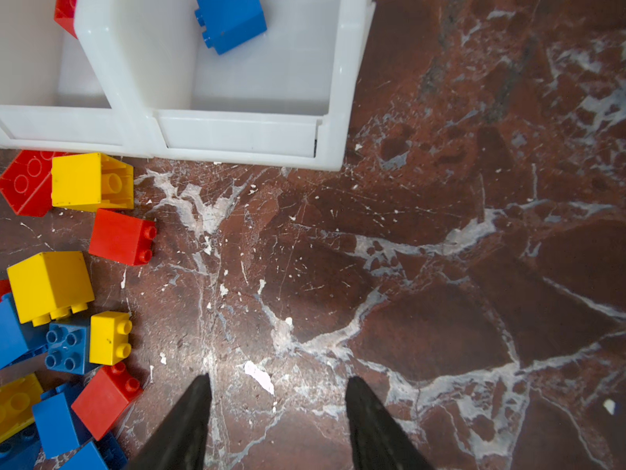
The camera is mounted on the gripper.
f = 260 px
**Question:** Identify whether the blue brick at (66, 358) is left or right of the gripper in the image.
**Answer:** For the blue brick at (66, 358), it's left.

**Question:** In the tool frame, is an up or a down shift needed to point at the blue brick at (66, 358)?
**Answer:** The gripper should go down.

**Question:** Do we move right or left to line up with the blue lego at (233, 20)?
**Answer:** Left for the blue lego at (233, 20).

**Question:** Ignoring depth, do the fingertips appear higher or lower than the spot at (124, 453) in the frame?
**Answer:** The fingertips are higher in the frame.

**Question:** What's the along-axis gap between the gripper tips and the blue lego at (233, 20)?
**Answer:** 15.2 centimeters more.

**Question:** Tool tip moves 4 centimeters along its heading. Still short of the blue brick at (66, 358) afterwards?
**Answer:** Yep

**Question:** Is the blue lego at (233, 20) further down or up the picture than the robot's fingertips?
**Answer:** In the picture, the blue lego at (233, 20) appears further up.

